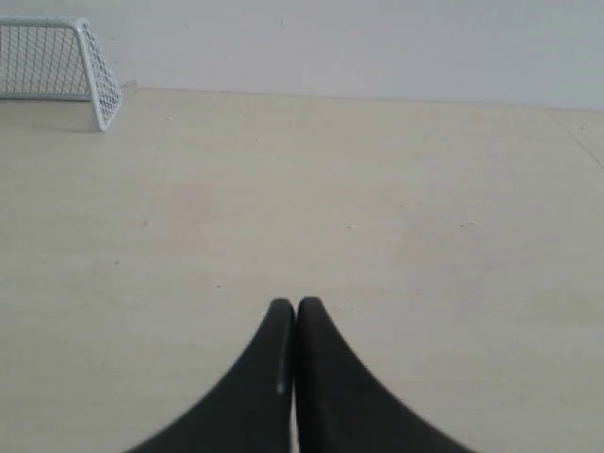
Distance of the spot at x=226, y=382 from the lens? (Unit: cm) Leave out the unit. 7.8
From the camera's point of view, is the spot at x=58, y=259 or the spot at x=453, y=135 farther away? spot at x=453, y=135
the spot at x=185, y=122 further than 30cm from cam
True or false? true
